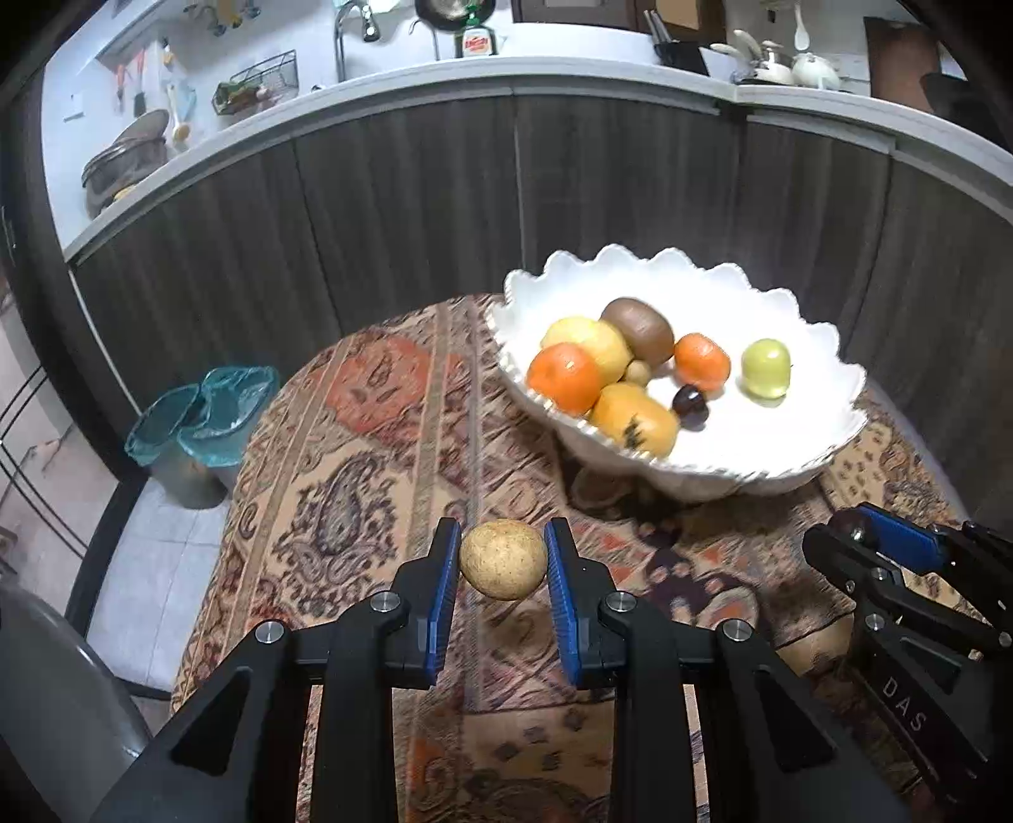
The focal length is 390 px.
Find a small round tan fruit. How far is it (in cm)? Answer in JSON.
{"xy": [504, 559], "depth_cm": 10.6}
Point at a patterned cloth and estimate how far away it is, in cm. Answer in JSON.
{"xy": [380, 456], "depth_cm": 25.8}
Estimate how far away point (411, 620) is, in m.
0.073
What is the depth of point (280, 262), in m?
0.657
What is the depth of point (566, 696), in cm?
14.4
